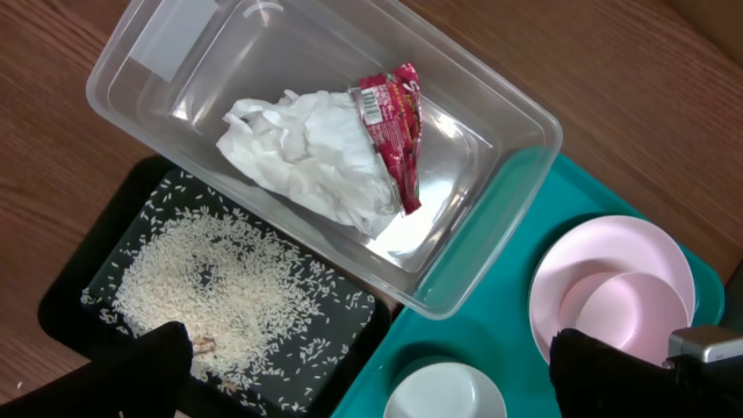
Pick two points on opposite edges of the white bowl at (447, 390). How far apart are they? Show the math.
Real size ~ 10.5 cm
Opposite edges: (394, 390), (498, 390)
Size in pixels = 498 - 394 = 104 px
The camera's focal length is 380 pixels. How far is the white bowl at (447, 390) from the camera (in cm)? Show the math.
Distance from the camera = focal length * real size / size in pixels = 380 * 10.5 / 104 = 38.4 cm
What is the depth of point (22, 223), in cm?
35.5
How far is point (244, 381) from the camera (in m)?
0.380
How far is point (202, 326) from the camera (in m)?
0.372
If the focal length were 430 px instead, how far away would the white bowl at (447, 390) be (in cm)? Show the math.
Distance from the camera = focal length * real size / size in pixels = 430 * 10.5 / 104 = 43.4 cm
